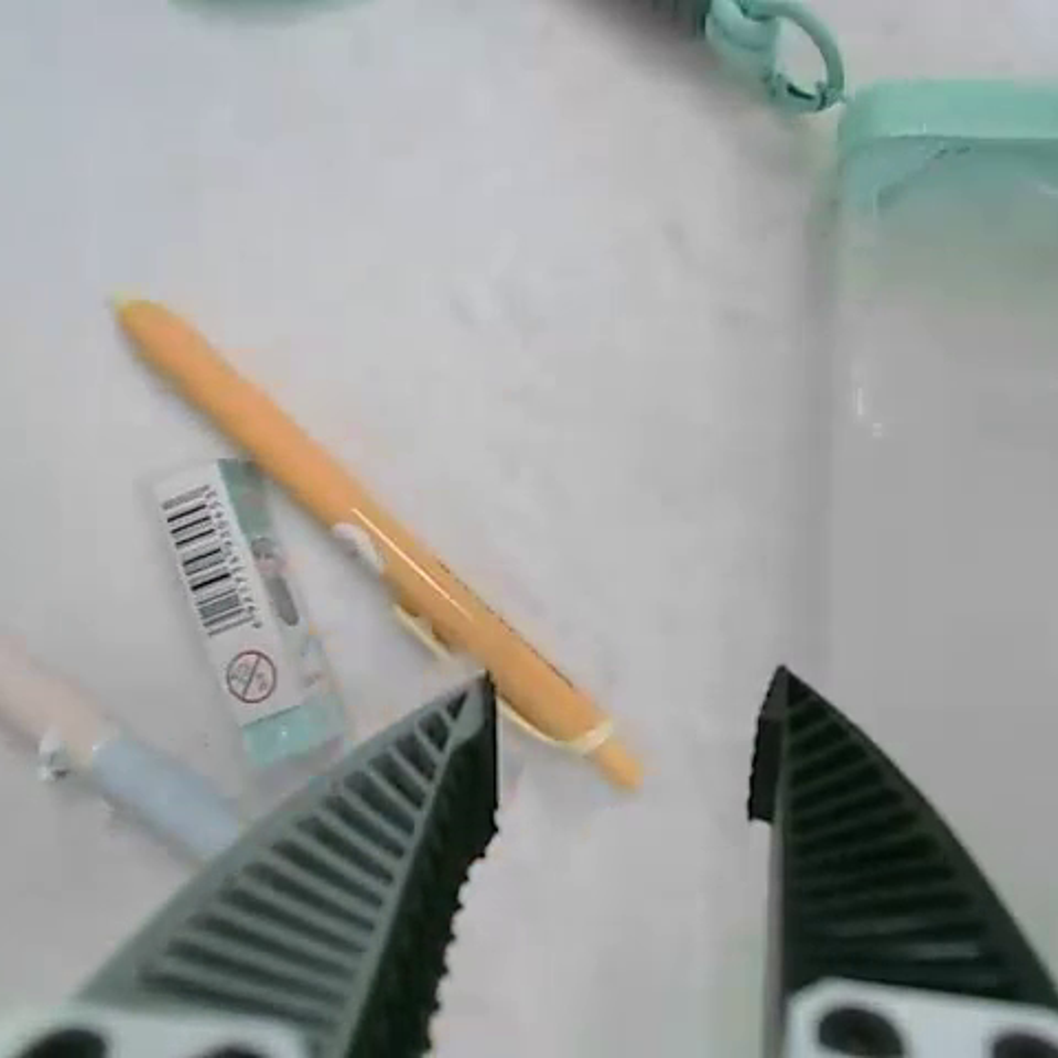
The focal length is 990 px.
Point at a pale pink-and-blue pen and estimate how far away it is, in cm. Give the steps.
Position in the image: (16, 684)
Opposite edges: (11, 737), (57, 673)
Span in the image = sqrt((57 - 11)^2 + (737 - 673)^2) = 79 px
Physical span ≈ 1.8 cm
Distance from the camera = focal length * physical span / span in the image = 990 * 1.8 / 79 = 22.6 cm
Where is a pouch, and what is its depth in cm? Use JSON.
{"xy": [1043, 441], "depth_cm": 18.2}
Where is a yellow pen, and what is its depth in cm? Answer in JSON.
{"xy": [369, 543], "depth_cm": 20.0}
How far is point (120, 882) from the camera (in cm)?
21.0
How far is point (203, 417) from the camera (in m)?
0.207
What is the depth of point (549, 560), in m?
0.197
